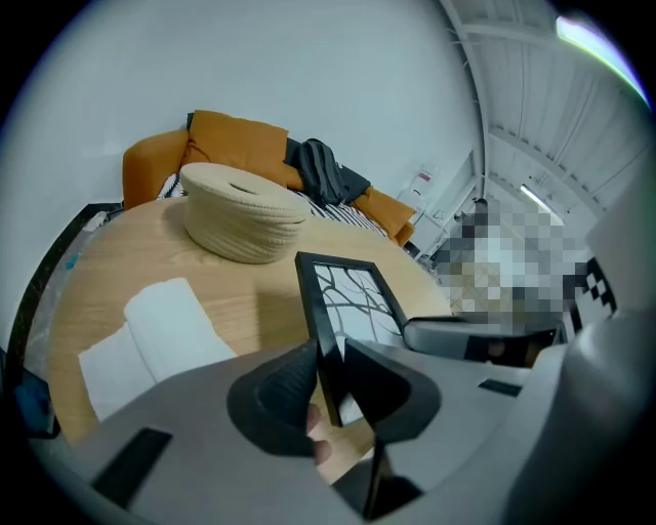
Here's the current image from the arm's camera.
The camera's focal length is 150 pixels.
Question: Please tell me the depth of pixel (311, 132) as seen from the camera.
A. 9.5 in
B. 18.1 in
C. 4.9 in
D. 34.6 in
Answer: D

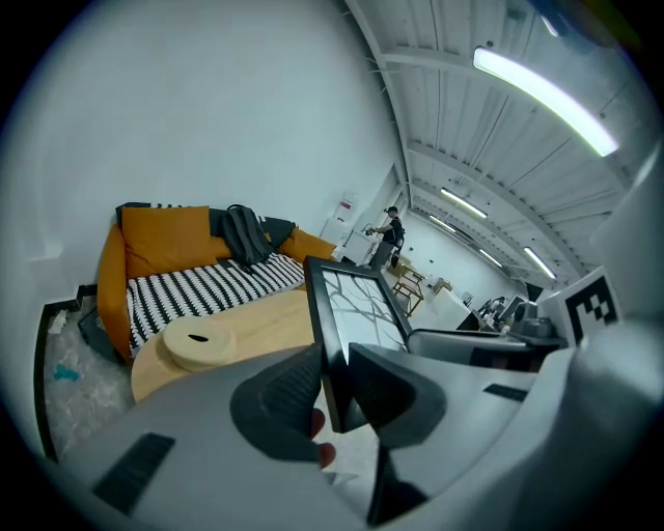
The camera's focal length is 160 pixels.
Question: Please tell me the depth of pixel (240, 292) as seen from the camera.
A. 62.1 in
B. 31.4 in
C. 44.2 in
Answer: B

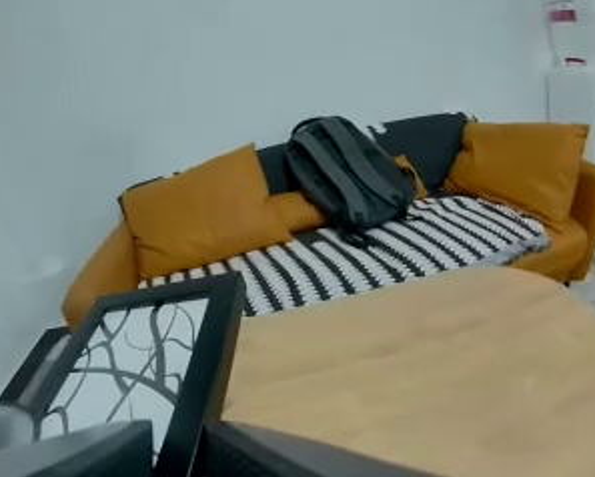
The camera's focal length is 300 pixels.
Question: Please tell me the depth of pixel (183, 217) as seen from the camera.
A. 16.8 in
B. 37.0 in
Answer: B

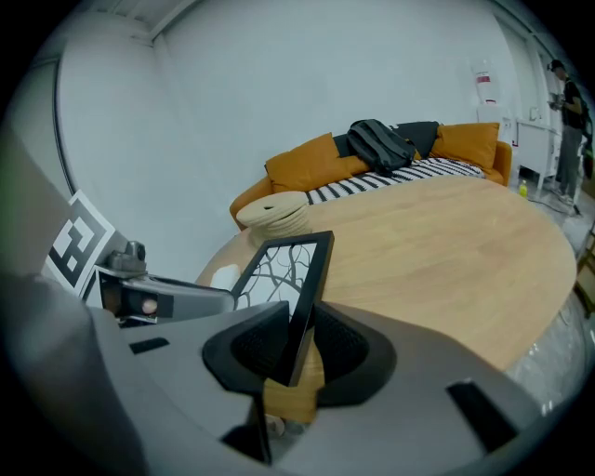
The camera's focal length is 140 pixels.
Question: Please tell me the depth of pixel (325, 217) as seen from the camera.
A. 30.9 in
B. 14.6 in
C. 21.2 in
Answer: B

